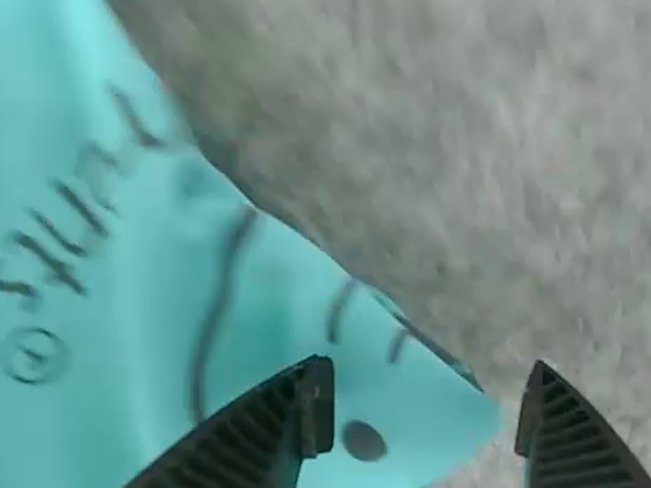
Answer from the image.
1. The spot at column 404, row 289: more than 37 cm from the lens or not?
No
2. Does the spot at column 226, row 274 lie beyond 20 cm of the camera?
No
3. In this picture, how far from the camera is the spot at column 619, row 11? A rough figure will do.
Around 13 cm
